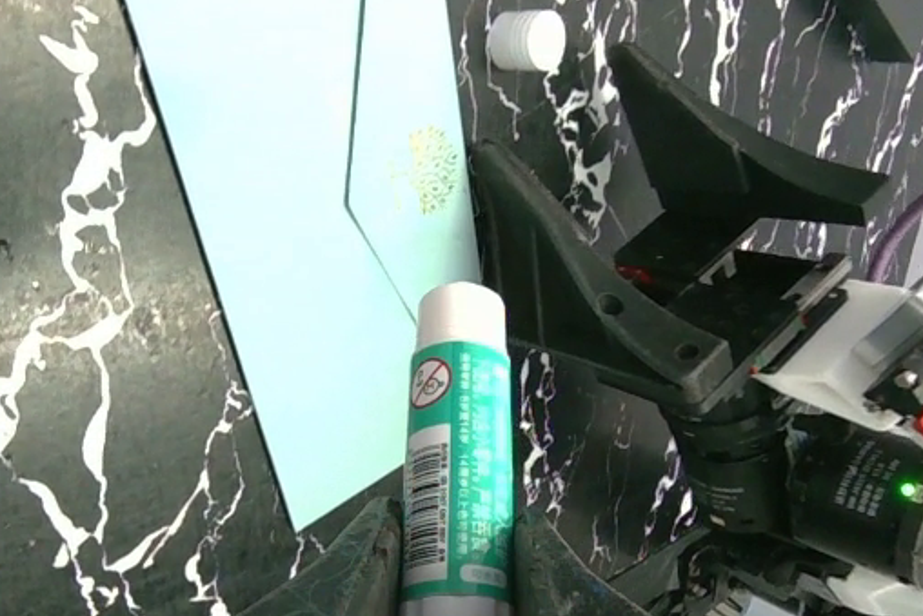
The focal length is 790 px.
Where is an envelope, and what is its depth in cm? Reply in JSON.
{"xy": [302, 66], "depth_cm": 23.8}
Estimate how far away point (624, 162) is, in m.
0.37
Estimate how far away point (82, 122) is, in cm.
20.2
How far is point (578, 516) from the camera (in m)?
0.44
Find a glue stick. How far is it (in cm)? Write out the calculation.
Position in the image: (456, 475)
Edges: (404, 486), (513, 486)
Size in the image = 513 - 404 = 109 px
Real size ≈ 1.9 cm
Depth = focal length × real size / size in the image = 790 × 1.9 / 109 = 13.8 cm
